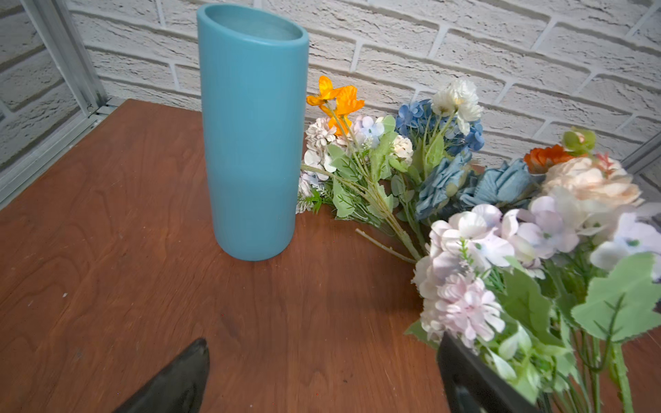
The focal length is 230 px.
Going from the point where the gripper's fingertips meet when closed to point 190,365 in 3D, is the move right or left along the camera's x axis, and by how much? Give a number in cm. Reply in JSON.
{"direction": "left", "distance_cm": 4.7}

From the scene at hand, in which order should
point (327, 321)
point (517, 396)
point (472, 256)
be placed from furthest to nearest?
point (327, 321), point (472, 256), point (517, 396)

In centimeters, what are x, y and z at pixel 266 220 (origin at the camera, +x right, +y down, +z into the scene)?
(-6.0, 0.7, 23.8)

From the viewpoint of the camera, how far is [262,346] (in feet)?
0.752

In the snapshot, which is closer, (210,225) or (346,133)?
(210,225)

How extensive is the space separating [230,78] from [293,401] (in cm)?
24.8

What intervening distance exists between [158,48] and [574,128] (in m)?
0.840

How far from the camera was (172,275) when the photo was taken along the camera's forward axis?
0.254 metres

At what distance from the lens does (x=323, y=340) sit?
24.4cm

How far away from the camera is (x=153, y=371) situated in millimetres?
201

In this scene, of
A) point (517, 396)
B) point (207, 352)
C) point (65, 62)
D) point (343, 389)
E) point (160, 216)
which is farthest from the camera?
point (65, 62)

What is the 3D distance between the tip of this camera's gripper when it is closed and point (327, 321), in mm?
173

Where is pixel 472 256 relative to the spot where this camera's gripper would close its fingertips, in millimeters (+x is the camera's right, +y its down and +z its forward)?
(108, -20, 76)

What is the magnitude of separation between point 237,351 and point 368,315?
0.470 feet

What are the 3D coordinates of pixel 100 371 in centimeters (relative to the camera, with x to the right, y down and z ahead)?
(-18.9, 12.4, 19.4)

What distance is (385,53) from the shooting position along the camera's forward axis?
0.409 m

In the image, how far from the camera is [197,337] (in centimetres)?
22.3

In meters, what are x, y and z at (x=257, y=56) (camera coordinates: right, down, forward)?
(-0.041, -0.088, 0.139)

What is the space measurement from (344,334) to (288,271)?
0.302 feet

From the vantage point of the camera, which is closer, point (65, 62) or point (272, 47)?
point (272, 47)

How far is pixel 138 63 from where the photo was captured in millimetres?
411

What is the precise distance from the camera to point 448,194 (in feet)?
0.933

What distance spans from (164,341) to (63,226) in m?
0.182

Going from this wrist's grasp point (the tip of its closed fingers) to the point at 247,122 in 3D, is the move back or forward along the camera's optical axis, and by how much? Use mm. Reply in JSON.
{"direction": "forward", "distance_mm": 71}

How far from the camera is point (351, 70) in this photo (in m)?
0.427

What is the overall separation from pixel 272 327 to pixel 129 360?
0.402 feet

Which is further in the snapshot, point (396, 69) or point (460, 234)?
point (396, 69)
